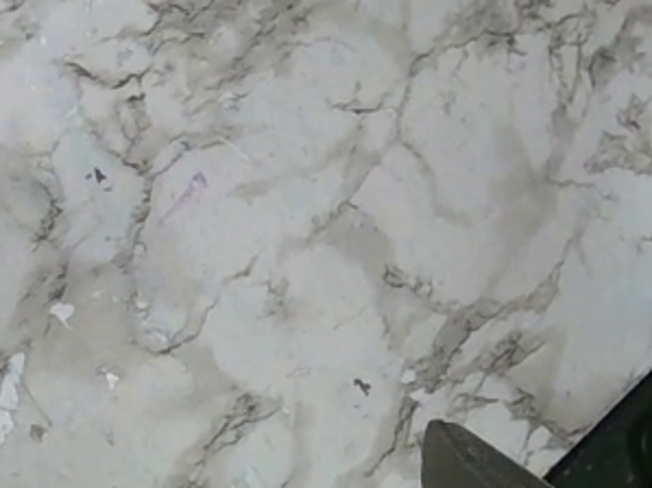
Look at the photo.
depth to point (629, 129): 52 centimeters
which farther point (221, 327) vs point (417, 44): Point (417, 44)
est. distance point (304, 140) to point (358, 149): 3 centimeters
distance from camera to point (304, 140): 37 centimeters
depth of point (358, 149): 38 centimeters
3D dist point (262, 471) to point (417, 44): 19 centimeters
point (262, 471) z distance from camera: 34 centimeters
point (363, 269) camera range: 38 centimeters
